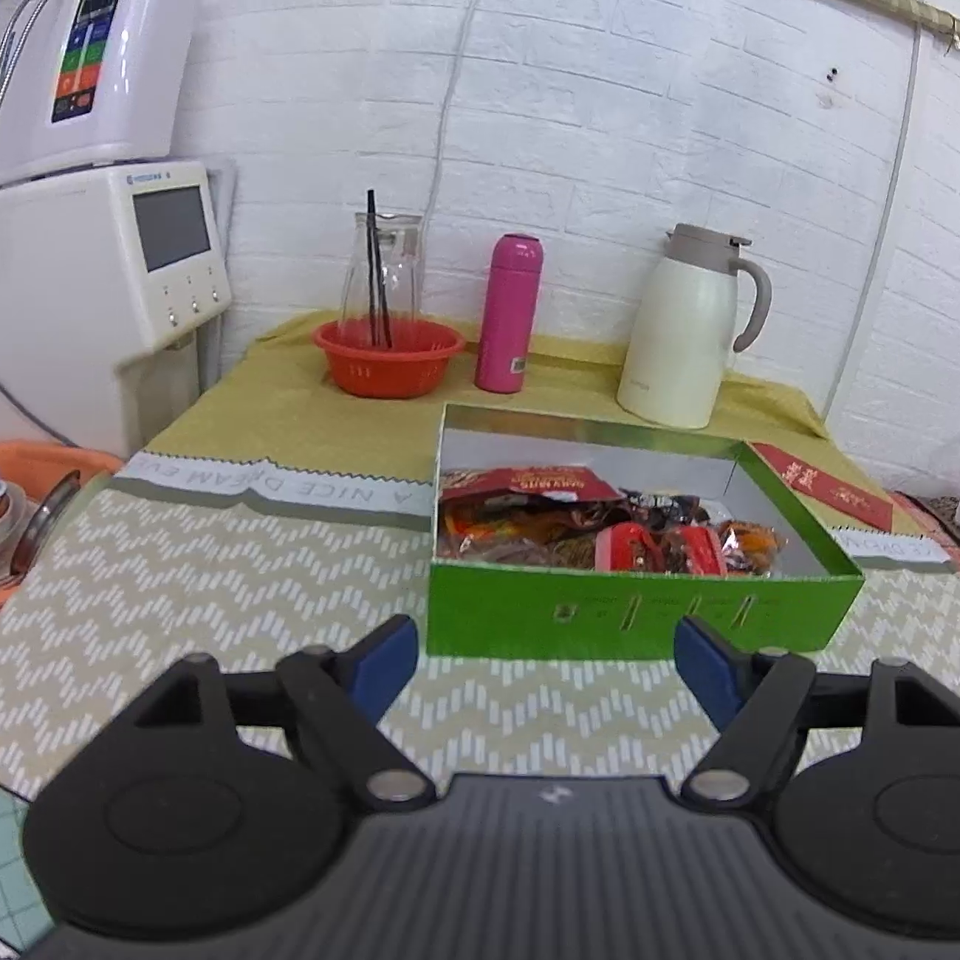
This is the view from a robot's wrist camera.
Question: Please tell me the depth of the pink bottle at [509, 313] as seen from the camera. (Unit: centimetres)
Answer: roughly 64.8 cm

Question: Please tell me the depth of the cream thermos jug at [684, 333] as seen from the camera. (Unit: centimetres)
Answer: roughly 65.4 cm

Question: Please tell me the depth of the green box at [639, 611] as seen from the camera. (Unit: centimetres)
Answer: roughly 30.3 cm

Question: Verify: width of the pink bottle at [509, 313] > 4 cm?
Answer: yes

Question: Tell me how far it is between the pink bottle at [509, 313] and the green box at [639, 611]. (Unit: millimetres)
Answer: roughly 460 mm

